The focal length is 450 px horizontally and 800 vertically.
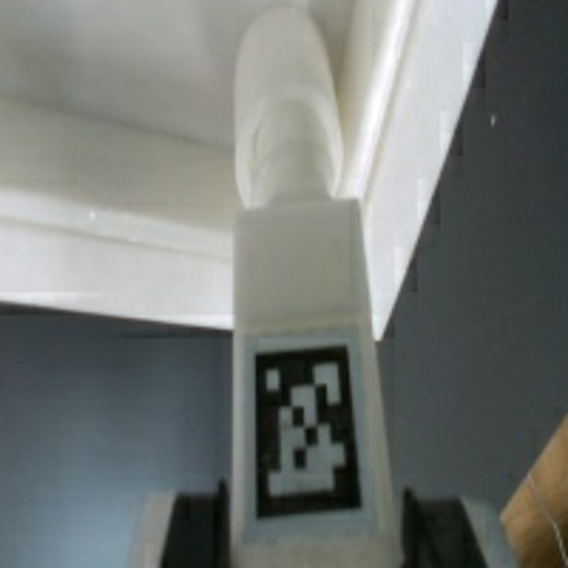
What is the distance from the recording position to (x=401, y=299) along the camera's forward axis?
0.21 m

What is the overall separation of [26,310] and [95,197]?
7.8cm

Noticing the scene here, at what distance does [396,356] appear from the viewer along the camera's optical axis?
0.23 meters

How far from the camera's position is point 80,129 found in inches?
5.98

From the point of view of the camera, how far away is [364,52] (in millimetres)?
133

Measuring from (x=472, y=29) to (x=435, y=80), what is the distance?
0.038ft

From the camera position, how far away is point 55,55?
145 mm

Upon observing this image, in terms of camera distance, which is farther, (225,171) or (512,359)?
(512,359)

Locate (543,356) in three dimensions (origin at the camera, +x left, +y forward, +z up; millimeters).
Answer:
(-138, 238, -22)

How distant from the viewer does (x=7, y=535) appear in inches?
10.72

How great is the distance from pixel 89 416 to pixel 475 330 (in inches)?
7.71

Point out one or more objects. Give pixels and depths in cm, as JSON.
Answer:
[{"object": "leg", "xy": [305, 316], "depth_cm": 8.0}]

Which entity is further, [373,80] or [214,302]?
[214,302]

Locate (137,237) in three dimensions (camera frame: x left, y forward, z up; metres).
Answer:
(0.047, 0.144, 0.008)

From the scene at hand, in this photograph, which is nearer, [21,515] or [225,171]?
[225,171]

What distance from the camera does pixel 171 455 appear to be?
0.818 feet

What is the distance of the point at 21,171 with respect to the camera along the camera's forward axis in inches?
5.43

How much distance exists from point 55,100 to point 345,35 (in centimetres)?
9.7
